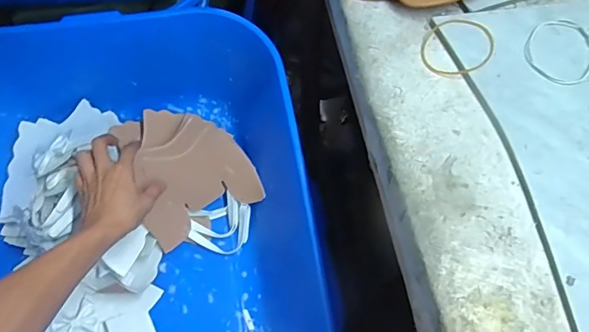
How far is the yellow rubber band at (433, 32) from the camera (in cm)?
46.7
